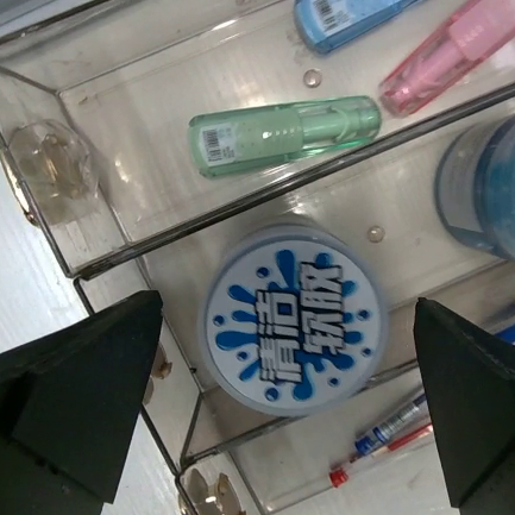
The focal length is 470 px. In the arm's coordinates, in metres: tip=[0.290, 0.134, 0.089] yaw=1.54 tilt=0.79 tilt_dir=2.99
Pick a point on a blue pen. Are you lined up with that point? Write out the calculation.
Blue pen: at (335, 11)
Spot straight below the gripper: (283, 303)
Offset right in the image ≈ 0.027 m
Offset up in the image ≈ 0.114 m
Image right, in the arm's axes = (cos(yaw), sin(yaw)) = (cos(1.54), sin(1.54)) = (0.031, 1.000)
Image up, in the arm's axes = (-sin(yaw), cos(yaw)) = (-1.000, 0.031)
Move = offset right × image right + offset up × image up = 0.027 × (0.031, 1.000) + 0.114 × (-1.000, 0.031) = (-0.113, 0.031) m
Target = tip + move = (0.290, 0.134) + (-0.113, 0.031) = (0.177, 0.165) m
Distance to move = √((-0.113)² + 0.031²) = 0.117 m
Lined up (within 0.02 m)? 0.117 ≥ 0.02, so no
